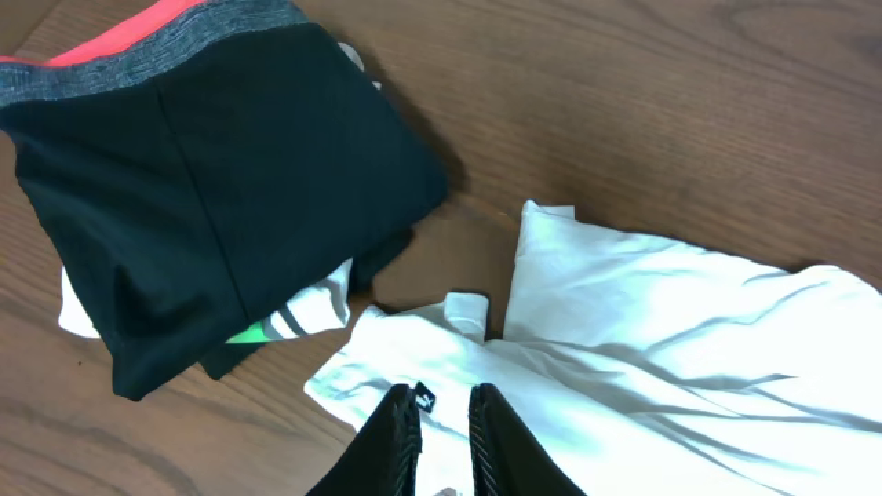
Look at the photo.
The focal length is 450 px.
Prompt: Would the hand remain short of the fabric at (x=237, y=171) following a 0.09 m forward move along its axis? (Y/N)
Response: Y

